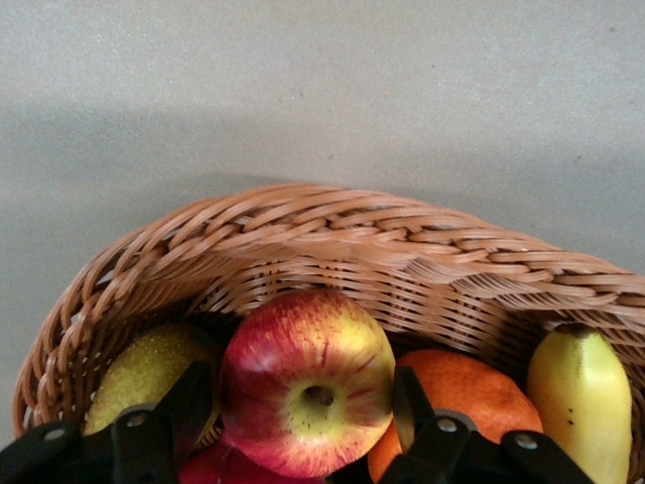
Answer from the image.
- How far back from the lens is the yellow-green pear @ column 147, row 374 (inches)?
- 6 inches
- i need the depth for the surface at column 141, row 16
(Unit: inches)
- 6 inches
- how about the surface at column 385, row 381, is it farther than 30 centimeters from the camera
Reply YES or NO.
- NO
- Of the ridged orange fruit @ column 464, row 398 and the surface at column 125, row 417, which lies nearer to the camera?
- the surface at column 125, row 417
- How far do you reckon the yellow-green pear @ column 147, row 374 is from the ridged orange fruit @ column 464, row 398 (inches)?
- 5 inches
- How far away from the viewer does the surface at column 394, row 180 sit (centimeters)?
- 18 centimeters
